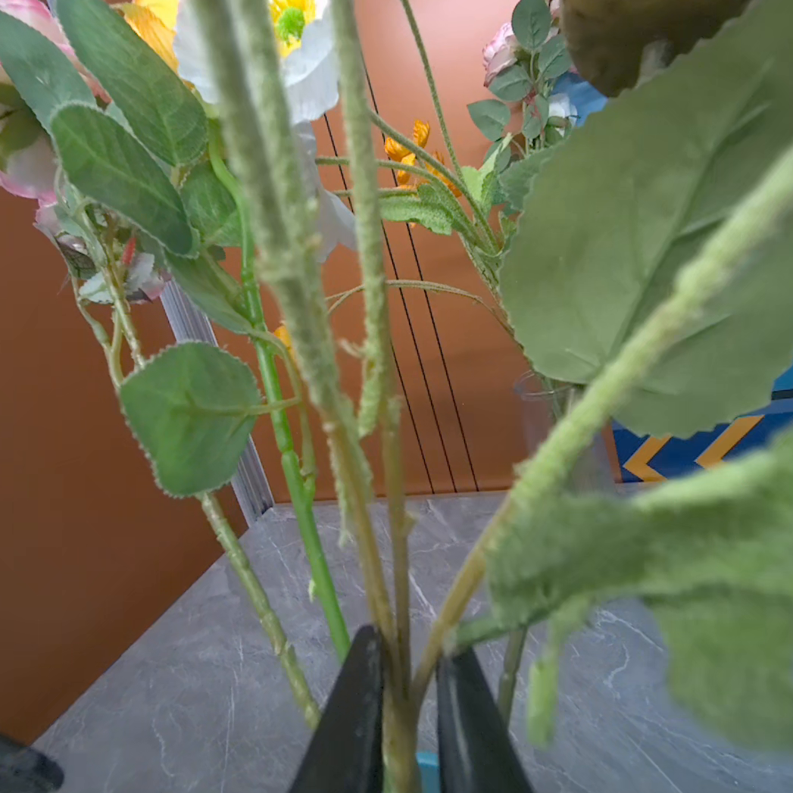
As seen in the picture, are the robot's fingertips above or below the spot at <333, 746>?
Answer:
above
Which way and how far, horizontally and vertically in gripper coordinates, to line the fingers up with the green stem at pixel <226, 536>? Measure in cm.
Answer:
6.0 left and 4.1 down
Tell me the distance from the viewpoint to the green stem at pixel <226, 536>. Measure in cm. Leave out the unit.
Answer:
17.2
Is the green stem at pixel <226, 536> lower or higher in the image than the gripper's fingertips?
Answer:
higher
